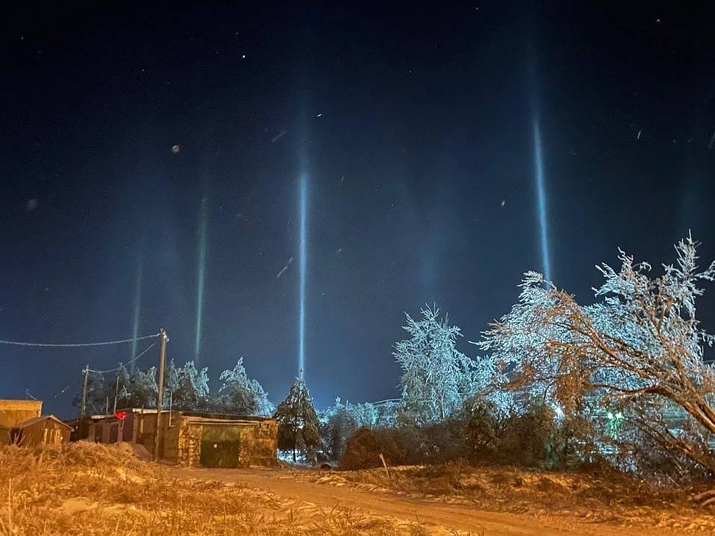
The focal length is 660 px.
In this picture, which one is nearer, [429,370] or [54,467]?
[54,467]

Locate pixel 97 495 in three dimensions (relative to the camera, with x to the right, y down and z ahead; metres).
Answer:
(-5.21, 4.55, 13.05)

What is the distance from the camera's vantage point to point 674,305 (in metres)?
17.6

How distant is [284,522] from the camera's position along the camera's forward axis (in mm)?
11082

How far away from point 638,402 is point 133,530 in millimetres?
13955

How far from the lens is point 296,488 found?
20738 mm

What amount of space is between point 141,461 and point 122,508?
1103cm

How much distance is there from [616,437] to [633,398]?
269 cm

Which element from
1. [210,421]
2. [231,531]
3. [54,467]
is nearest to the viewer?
[231,531]

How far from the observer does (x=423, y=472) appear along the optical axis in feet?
77.0

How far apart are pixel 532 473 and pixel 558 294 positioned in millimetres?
6875

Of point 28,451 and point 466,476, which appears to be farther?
point 466,476

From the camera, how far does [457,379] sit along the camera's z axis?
45.2 m

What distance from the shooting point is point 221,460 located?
123 ft

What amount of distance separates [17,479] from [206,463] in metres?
24.1

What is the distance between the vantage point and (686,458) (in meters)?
18.3

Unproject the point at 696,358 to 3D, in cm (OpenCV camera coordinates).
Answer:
(837, 225, 1694)

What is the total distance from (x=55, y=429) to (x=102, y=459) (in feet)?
62.0

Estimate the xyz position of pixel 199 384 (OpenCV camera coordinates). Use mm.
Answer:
(-16647, 12339, 69336)

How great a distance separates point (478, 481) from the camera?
20.2 metres

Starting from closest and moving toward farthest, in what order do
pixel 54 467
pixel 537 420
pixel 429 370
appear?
1. pixel 54 467
2. pixel 537 420
3. pixel 429 370

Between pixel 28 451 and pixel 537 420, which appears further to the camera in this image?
pixel 537 420

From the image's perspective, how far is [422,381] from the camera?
45.1 m
